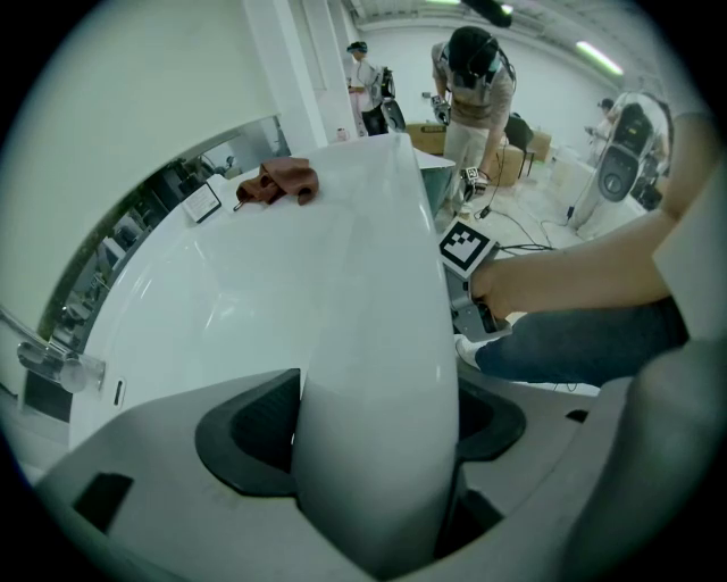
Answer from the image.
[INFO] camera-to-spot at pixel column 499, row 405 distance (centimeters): 5.3
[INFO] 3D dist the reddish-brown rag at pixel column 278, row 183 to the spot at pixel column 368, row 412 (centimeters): 25.1
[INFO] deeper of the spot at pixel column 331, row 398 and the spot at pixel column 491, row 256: spot at pixel column 491, row 256
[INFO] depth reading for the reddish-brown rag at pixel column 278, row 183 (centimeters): 18.4
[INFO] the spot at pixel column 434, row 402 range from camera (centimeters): 6.7
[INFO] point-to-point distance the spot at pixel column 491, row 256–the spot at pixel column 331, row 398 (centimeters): 22.1
